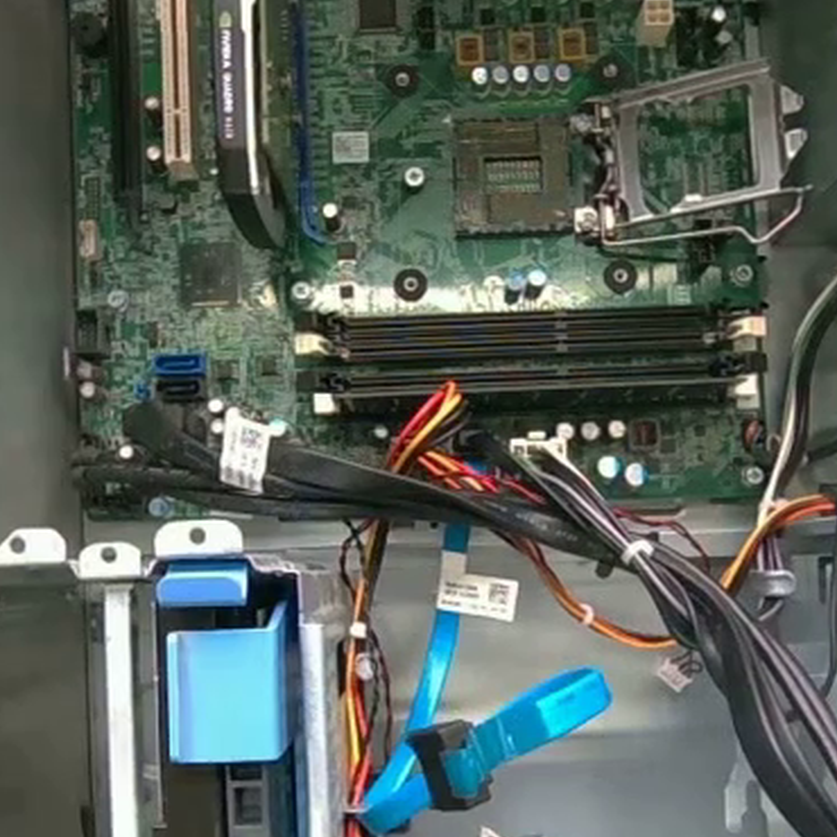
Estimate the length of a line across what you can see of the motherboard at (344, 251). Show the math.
Physical span ~ 24.2 cm
Endpoints: (78, 251), (758, 251)
Span in pixels = 758 - 78 = 680 px
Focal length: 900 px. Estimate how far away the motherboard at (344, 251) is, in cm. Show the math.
Distance = focal length * physical span / span in pixels = 900 * 24.2 / 680 = 32.0 cm
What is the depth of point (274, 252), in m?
0.320
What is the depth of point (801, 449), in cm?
31.2
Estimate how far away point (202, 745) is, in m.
0.177
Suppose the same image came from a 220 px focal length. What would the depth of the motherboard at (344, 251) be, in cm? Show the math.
Distance = focal length * physical span / span in pixels = 220 * 24.2 / 680 = 7.8 cm
